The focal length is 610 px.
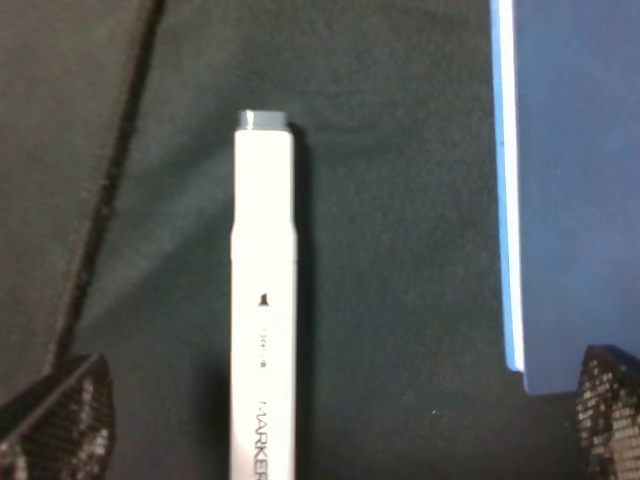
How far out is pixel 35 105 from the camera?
15.4 cm

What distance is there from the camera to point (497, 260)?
0.543 ft

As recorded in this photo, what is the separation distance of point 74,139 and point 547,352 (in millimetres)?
131

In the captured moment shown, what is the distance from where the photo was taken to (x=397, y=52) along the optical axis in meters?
0.164

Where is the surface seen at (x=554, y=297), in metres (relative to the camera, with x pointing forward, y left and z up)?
(0.155, -0.058, -0.014)

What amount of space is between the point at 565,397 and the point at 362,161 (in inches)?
3.36

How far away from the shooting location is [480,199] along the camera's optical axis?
165mm

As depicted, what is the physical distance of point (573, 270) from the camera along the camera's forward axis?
6.07 inches

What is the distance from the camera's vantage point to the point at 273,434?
15.0cm

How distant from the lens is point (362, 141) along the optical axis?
165mm

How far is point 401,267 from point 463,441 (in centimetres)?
5.1

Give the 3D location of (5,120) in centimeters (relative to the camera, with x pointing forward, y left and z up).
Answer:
(15.4, 7.9, 3.0)

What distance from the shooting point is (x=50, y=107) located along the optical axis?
15.4 centimetres

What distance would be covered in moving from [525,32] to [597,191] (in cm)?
4.3

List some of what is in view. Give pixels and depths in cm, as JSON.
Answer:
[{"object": "pen", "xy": [265, 301], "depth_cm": 14.6}, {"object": "notebook", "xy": [579, 180], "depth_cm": 15.3}]
